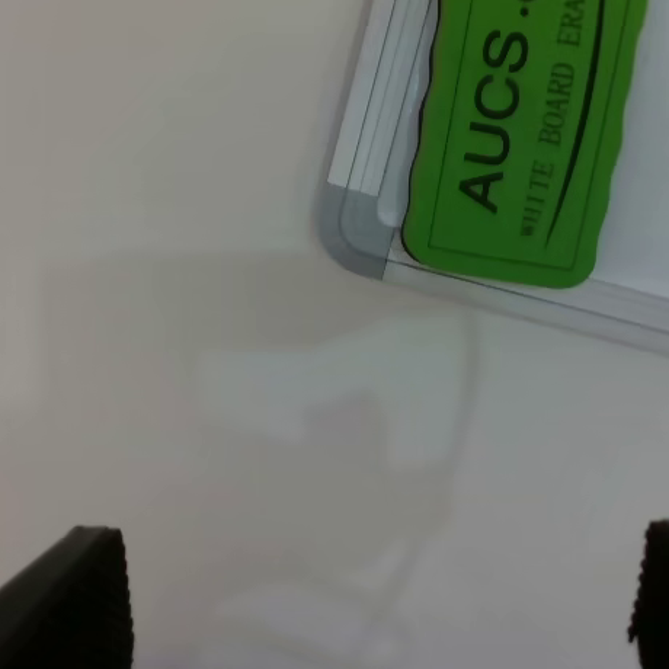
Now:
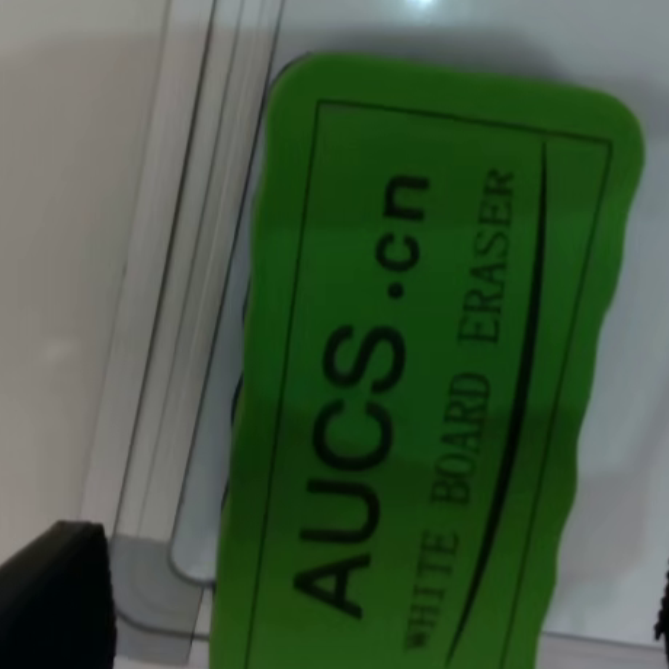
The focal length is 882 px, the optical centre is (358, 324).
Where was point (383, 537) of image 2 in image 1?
[510, 161]
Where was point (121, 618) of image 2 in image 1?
[346, 244]
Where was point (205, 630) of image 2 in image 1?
[393, 257]
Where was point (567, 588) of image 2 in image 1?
[616, 256]
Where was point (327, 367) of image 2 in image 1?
[485, 54]
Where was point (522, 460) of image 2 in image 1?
[592, 118]
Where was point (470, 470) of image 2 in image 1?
[561, 123]
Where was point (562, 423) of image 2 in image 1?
[615, 97]
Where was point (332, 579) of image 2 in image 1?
[480, 186]
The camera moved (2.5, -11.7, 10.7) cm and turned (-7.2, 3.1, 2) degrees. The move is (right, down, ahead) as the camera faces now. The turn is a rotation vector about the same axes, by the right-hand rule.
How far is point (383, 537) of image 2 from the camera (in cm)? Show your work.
Same point in image 1: (510, 161)
Lens distortion: small
With the camera's turn undone = (510, 161) rotated by (7.2, -3.1, -2) degrees = (457, 40)
Disparity in y = 40 − 537 = -497 px
Pixels from centre = 40 − 324 = -284 px
Depth = (focal length × move down − pixels from centre × move ahead) ÷ disparity = (882 × (-11.7) − (-284) × 10.7) ÷ (-497) = (-10319.4 − (-3038.8)) ÷ (-497) = -7280.6 ÷ (-497) = 14.6 cm
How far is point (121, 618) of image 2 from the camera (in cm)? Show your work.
Same point in image 1: (346, 244)
Lens distortion: small
With the camera's turn undone = (346, 244) rotated by (7.2, -3.1, -2) degrees = (293, 131)
Disparity in y = 131 − 618 = -487 px
Pixels from centre = 131 − 324 = -193 px
Depth = (focal length × move down − pixels from centre × move ahead) ÷ disparity = (882 × (-11.7) − (-193) × 10.7) ÷ (-487) = (-10319.4 − (-2065.1)) ÷ (-487) = -8254.3 ÷ (-487) = 16.9 cm
